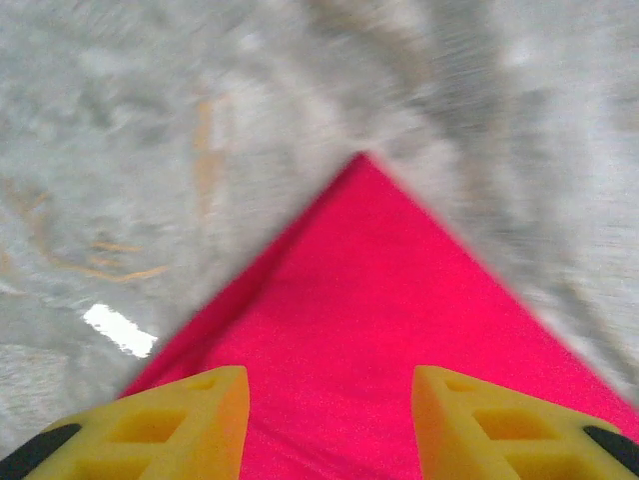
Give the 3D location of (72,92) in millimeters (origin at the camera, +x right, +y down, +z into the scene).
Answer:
(-92, -54, 141)

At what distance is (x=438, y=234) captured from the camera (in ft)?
0.560

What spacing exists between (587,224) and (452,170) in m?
0.075

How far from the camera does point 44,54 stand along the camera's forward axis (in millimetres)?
138

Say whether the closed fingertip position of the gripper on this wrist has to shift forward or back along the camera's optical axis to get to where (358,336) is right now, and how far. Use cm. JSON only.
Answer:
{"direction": "forward", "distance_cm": 7.6}

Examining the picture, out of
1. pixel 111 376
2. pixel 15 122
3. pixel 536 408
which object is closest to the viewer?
pixel 536 408

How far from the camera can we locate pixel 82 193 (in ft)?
0.484

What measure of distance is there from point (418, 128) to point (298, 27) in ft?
0.205

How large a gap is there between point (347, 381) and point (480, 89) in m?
0.138

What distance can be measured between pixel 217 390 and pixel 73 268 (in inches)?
4.29

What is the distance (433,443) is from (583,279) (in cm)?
15.7

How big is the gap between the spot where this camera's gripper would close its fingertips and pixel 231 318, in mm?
80

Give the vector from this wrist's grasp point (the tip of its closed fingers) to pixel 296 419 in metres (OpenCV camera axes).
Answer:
(-0.014, 0.044, 0.080)

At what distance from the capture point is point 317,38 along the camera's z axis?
0.498 feet

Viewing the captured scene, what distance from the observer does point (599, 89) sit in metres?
0.175

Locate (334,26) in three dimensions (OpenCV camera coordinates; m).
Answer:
(0.004, -0.084, 0.152)

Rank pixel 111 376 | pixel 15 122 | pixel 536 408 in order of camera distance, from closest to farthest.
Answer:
1. pixel 536 408
2. pixel 15 122
3. pixel 111 376

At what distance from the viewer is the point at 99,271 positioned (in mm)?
153

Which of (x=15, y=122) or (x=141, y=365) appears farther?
(x=141, y=365)

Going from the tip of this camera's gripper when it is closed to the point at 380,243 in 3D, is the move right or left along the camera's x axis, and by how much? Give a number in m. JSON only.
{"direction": "right", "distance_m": 0.022}

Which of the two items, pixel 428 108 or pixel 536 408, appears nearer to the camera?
pixel 536 408

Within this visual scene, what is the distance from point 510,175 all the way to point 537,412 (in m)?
0.131

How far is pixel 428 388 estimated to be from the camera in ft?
0.262

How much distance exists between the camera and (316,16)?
0.150m

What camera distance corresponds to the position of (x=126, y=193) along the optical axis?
15.0 centimetres

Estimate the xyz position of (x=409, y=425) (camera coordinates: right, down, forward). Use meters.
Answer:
(0.040, 0.086, 0.182)

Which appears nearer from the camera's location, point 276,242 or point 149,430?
point 149,430
